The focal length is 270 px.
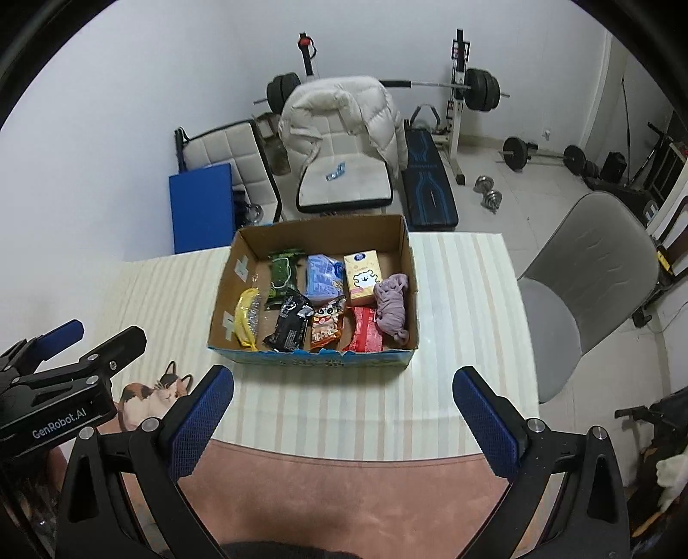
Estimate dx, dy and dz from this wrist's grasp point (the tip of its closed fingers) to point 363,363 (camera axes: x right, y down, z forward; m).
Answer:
(0.031, 0.078, 0.283)

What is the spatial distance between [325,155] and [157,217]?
88.1 cm

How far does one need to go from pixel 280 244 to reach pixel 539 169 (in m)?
2.383

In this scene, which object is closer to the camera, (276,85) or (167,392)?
(167,392)

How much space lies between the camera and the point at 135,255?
76.1cm

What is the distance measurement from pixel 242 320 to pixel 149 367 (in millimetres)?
319

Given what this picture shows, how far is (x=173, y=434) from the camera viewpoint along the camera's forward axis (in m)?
0.061

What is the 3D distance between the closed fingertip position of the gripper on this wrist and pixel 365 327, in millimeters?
310

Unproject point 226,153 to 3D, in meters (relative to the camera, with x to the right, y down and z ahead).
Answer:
(-0.502, -0.598, 0.945)

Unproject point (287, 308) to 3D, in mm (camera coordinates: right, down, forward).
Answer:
(-102, 29, 483)

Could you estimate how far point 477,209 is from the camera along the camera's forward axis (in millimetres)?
1492

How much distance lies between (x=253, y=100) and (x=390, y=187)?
4.504 ft

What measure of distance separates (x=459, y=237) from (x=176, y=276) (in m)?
0.735

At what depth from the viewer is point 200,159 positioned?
0.951 metres

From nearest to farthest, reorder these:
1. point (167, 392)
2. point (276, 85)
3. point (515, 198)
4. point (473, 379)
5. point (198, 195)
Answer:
1. point (473, 379)
2. point (167, 392)
3. point (198, 195)
4. point (276, 85)
5. point (515, 198)

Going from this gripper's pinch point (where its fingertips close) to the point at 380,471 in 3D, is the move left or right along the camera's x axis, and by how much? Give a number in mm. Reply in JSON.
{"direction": "right", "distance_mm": 60}

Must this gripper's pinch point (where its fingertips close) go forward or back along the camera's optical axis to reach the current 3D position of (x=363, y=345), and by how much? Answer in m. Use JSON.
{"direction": "forward", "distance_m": 0.297}

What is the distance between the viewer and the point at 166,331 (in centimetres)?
54.4

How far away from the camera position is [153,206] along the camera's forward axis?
0.830m

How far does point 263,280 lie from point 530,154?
8.131 feet

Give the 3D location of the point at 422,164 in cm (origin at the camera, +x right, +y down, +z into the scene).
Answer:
(50.4, -81.7, 149.9)

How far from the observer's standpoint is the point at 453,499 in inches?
12.48

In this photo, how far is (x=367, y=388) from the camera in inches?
17.06

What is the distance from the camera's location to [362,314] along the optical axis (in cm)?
45.0

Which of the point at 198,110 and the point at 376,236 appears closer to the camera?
the point at 376,236

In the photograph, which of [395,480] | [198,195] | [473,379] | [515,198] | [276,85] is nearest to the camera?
[473,379]
